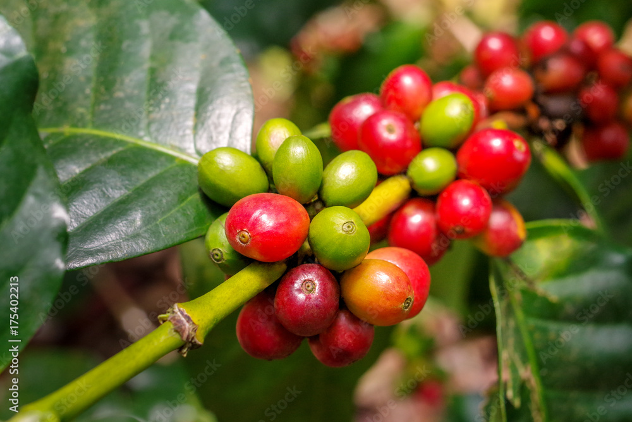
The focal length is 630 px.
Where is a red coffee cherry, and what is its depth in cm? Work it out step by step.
Location: (267, 226)
Opposite edges: (224, 227), (309, 225)
Size in pixels = √((309 - 224)² + (227 - 225)²) = 85 px
Physical size ≈ 1.4 cm
Depth = focal length × physical size / size in pixels = 630 × 1.4 / 85 = 10.4 cm
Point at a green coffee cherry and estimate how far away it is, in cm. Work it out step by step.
Location: (230, 175)
Opposite edges: (198, 170), (267, 181)
Size in pixels = √((267 - 198)² + (181 - 170)²) = 70 px
Physical size ≈ 1.3 cm
Depth = focal length × physical size / size in pixels = 630 × 1.3 / 70 = 11.7 cm
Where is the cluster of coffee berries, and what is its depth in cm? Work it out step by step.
Location: (308, 247)
Opposite edges: (228, 147), (368, 348)
Size in pixels = √((368 - 228)² + (348 - 147)²) = 245 px
Physical size ≈ 4.4 cm
Depth = focal length × physical size / size in pixels = 630 × 4.4 / 245 = 11.3 cm
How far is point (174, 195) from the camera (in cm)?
12.9
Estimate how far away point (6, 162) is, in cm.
10.6
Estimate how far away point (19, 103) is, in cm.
10.9
